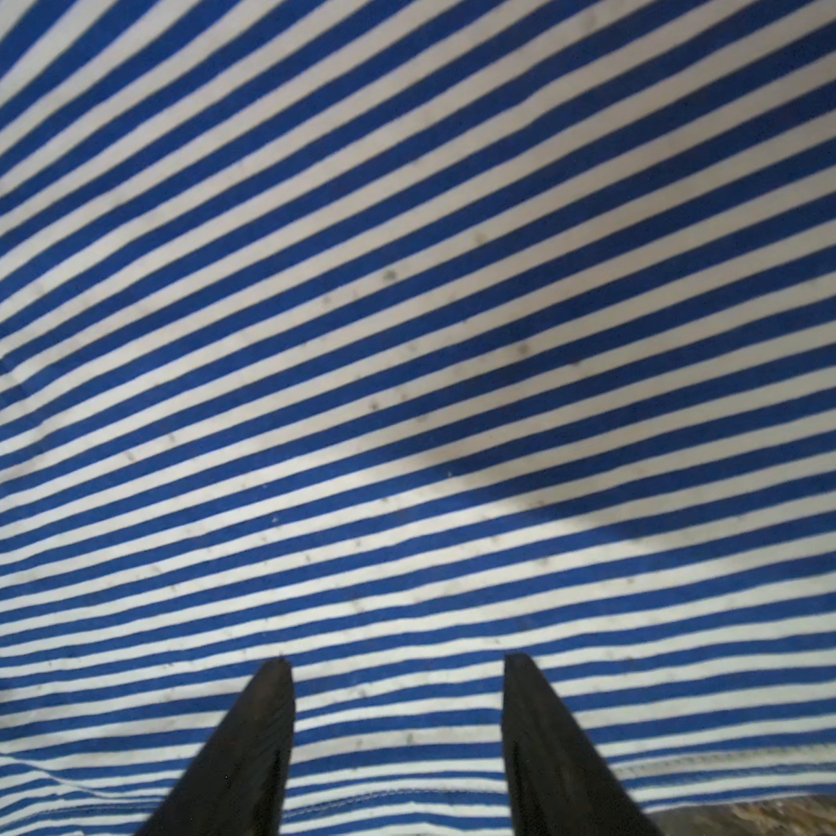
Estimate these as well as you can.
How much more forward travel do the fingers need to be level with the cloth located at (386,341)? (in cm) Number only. 5.7
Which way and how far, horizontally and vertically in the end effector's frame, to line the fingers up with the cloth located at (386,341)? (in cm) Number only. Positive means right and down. (-0.4, -4.9)
